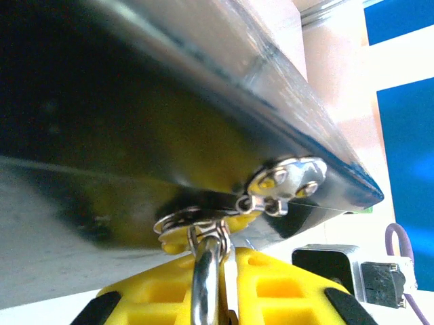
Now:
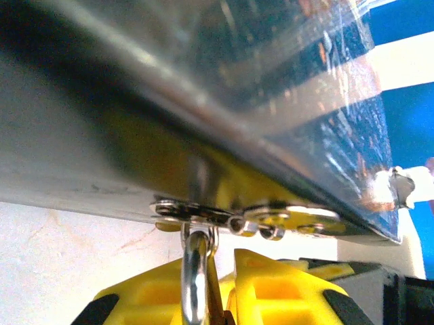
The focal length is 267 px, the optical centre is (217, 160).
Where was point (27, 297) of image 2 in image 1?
[50, 311]
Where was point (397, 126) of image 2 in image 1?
[412, 123]
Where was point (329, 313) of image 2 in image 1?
on the gripper
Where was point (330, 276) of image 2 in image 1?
hidden
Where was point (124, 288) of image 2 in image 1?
on the gripper
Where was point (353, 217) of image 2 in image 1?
on the gripper
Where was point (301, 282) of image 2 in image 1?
on the gripper
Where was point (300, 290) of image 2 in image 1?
on the gripper
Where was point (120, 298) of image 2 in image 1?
on the gripper
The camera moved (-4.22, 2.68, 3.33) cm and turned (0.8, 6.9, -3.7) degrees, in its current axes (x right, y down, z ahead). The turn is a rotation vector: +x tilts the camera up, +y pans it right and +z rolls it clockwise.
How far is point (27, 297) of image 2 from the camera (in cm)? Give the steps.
Same point in image 1: (50, 311)
Lens distortion: small
Without the rotation = (50, 311) rotated by (-0.8, -6.9, 3.7) degrees = (-11, 317)
Parallax in x = -11 − 27 = -38 px
Pixels from centre = -11 − 217 = -228 px
Depth = (focal length × move right − pixels from centre × move ahead) ÷ parallax = (267 × (-4.22) − (-228) × 3.33) ÷ (-38) = (-1126.74 − (-759.24)) ÷ (-38) = -367.5 ÷ (-38) = 9.7 cm
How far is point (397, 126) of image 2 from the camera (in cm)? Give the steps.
Same point in image 1: (412, 123)
Lens distortion: small
Without the rotation = (412, 123) rotated by (-0.8, -6.9, 3.7) degrees = (368, 140)
Parallax in x = 368 − 397 = -29 px
Pixels from centre = 368 − 217 = 151 px
Depth = (focal length × move right − pixels from centre × move ahead) ÷ parallax = (267 × (-4.22) − 151 × 3.33) ÷ (-29) = (-1126.74 − 502.83) ÷ (-29) = -1629.57 ÷ (-29) = 56.2 cm
